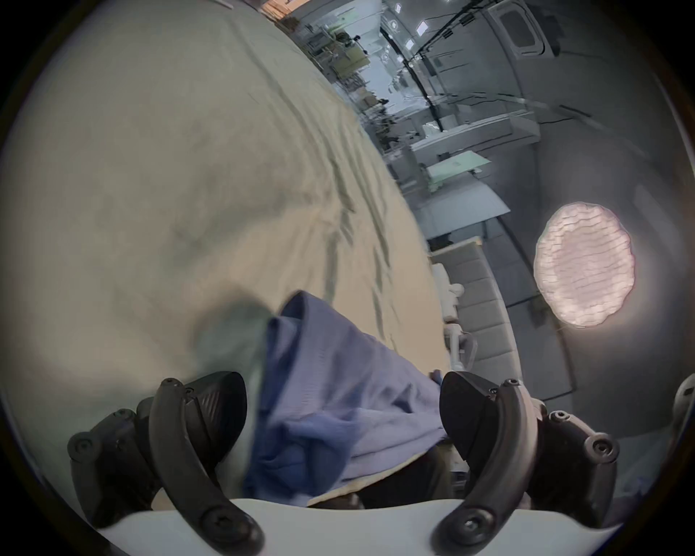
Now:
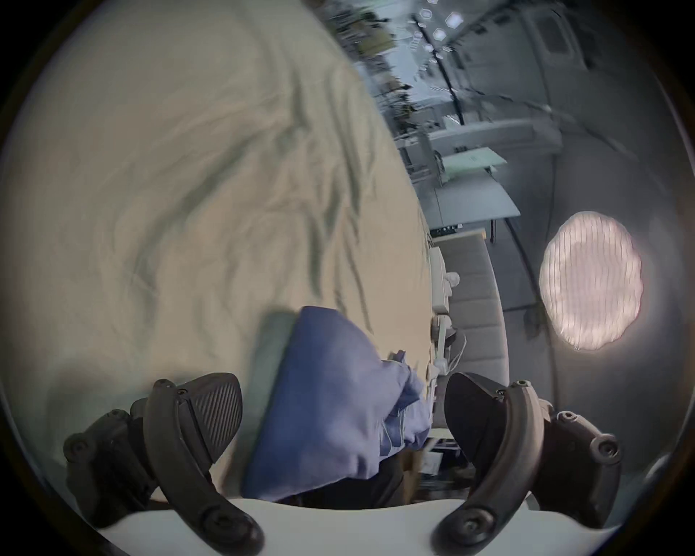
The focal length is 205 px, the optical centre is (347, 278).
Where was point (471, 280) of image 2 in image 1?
[473, 286]
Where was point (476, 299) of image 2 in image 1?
[480, 303]
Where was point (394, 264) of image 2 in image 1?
[412, 294]
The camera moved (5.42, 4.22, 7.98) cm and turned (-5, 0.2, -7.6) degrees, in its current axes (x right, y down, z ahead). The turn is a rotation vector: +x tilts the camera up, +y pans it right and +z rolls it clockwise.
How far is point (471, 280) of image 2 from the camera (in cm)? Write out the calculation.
Same point in image 1: (473, 286)
Lens distortion: too large to triangulate
Depth ≈ 102.9 cm
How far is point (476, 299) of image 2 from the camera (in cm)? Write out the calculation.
Same point in image 1: (480, 303)
Lens distortion: too large to triangulate
Depth ≈ 95.1 cm
